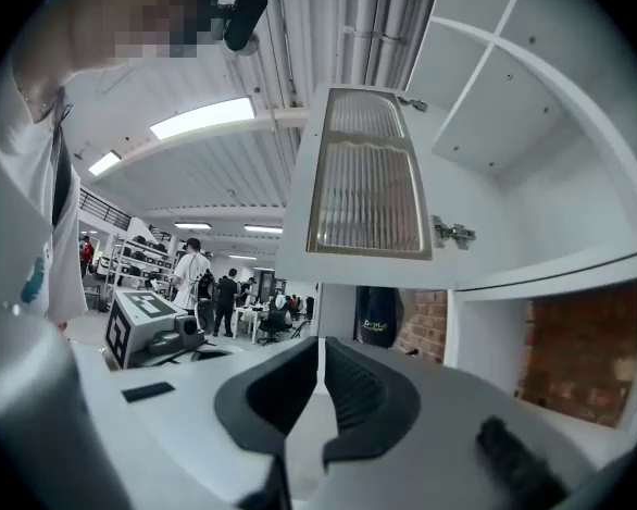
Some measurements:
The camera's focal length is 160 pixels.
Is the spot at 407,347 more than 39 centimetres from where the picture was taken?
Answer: yep
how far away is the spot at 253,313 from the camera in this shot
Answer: approximately 304 centimetres
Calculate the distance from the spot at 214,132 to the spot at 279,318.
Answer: approximately 322 centimetres
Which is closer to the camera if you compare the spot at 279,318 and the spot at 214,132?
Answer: the spot at 214,132
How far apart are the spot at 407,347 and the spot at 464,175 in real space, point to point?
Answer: approximately 95 centimetres
